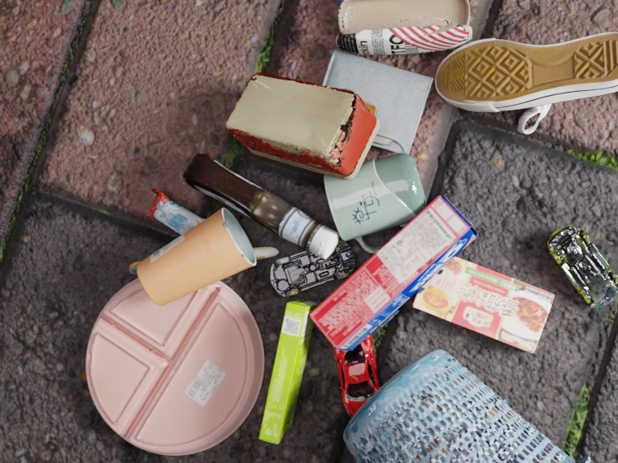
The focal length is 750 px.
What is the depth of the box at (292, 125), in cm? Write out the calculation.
Opposite edges: (235, 104), (372, 143)
Real span ≈ 16.4 cm
Span in pixels = √((372 - 235)² + (143 - 104)²) = 142 px
Distance from the camera = focal length × real span / span in pixels = 750 × 16.4 / 142 = 86.6 cm
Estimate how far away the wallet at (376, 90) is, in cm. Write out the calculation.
Opposite edges: (322, 83), (423, 113)
Real span ≈ 12.9 cm
Span in pixels = √((423 - 322)² + (113 - 83)²) = 105 px
Distance from the camera = focal length × real span / span in pixels = 750 × 12.9 / 105 = 92.1 cm
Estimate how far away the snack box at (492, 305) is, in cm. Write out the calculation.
Opposite edges: (425, 284), (543, 329)
Real span ≈ 15.1 cm
Span in pixels = √((543 - 425)² + (329 - 284)²) = 126 px
Distance from the camera = focal length × real span / span in pixels = 750 × 15.1 / 126 = 89.9 cm
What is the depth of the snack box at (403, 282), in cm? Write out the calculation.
Opposite edges: (325, 337), (460, 213)
Real span ≈ 21.1 cm
Span in pixels = √((460 - 325)² + (337 - 213)²) = 183 px
Distance from the camera = focal length × real span / span in pixels = 750 × 21.1 / 183 = 86.5 cm
